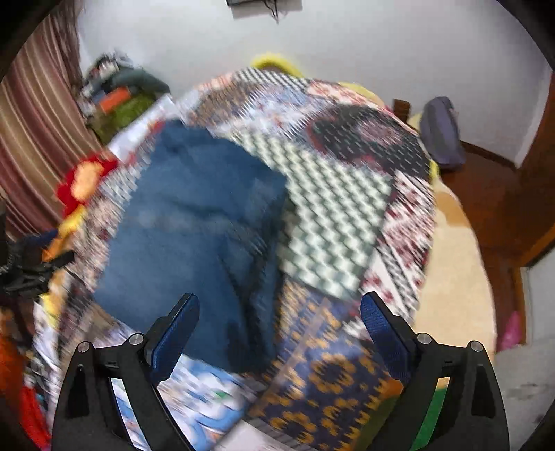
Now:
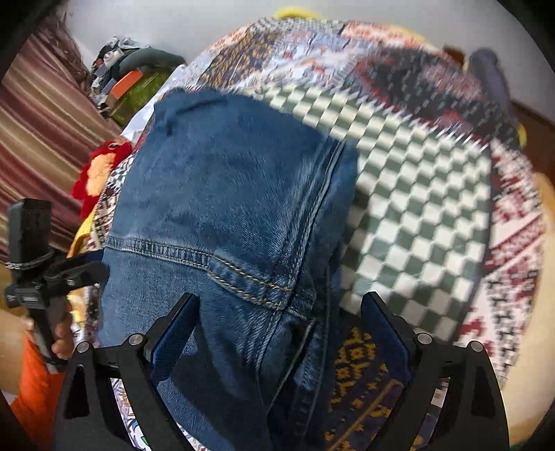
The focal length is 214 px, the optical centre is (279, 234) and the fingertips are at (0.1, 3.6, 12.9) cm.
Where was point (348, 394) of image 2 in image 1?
[287, 328]
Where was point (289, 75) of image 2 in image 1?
[258, 127]
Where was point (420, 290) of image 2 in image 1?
[330, 259]
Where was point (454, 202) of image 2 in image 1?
[359, 209]
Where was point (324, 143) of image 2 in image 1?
[274, 173]
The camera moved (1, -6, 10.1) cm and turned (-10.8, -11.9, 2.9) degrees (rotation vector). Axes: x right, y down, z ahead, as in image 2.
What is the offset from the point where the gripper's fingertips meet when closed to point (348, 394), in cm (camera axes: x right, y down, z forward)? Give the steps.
Same point in image 1: (287, 328)
Lens distortion: too large to triangulate
Estimated depth ≈ 11.9 cm
Right of the camera ≈ 5.1 cm
Down from the camera ≈ 11.8 cm
From the fingertips = (right, down, depth) − fingertips = (5.1, 11.8, 11.9) − (0.1, 3.6, 12.9) = (5.0, 8.2, -1.0) cm
Would closing now pinch that exact spot? no
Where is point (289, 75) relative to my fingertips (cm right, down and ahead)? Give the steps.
Same point in image 1: (258, 127)
Lens distortion: too large to triangulate
Estimated depth ≈ 21.3 cm
Right of the camera ≈ 1.2 cm
Down from the camera ≈ -20.0 cm
From the fingertips = (right, down, depth) − fingertips = (1.2, -20.0, 21.3) − (0.1, 3.6, 12.9) = (1.1, -23.6, 8.4) cm
Would closing now pinch that exact spot? no
